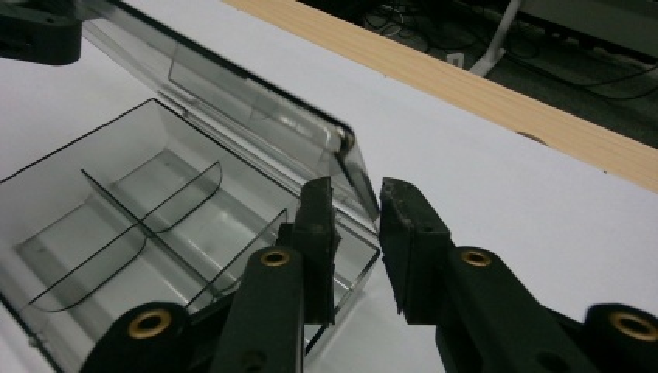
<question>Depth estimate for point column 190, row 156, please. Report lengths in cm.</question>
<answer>around 25.5cm</answer>
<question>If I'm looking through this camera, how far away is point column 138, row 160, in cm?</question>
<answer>around 24.2cm</answer>
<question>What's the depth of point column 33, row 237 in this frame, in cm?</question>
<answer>around 20.8cm</answer>
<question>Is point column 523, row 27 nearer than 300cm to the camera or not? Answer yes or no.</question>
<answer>yes</answer>
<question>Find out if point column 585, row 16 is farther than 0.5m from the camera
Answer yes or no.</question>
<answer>yes</answer>
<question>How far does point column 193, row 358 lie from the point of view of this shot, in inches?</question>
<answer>around 2.3in</answer>
